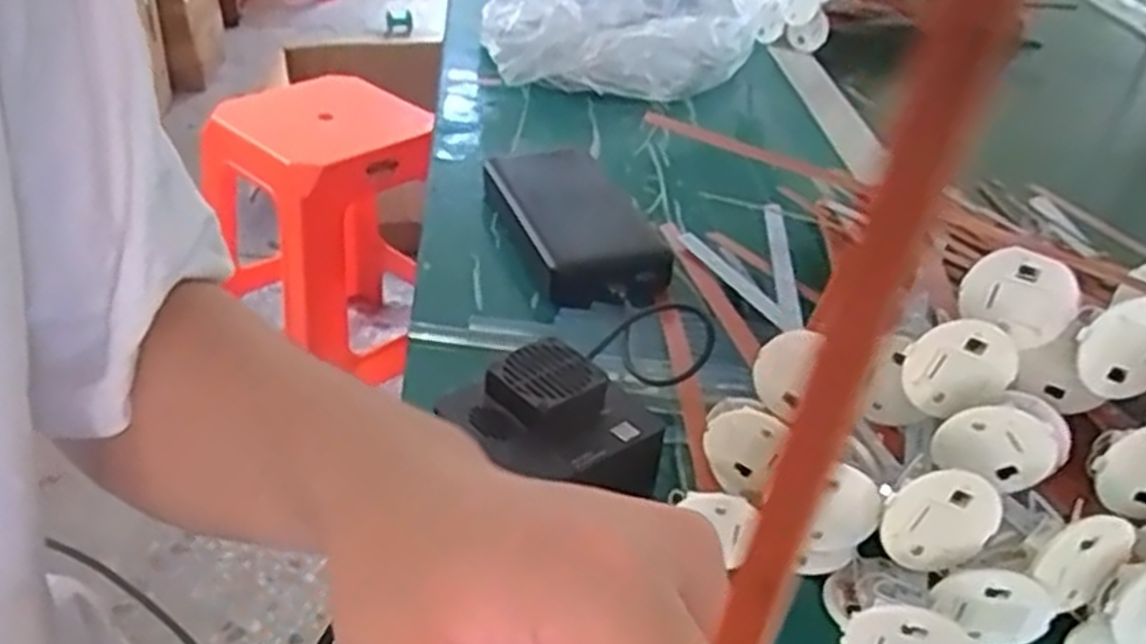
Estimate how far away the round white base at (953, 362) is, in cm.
34.6
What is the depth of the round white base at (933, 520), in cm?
31.7
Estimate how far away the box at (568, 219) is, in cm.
57.8
